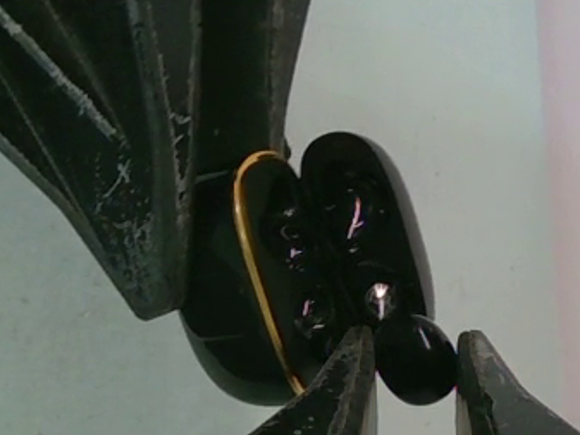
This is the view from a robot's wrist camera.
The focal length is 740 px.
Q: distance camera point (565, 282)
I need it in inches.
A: About 29.1 inches.
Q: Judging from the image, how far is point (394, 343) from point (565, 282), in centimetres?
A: About 66.1 centimetres.
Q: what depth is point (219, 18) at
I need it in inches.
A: About 6.1 inches.
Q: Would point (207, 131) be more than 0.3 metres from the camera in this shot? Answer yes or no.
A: No.
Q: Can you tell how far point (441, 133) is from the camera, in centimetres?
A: About 60.9 centimetres.
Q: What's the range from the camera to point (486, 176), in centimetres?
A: About 65.6 centimetres.
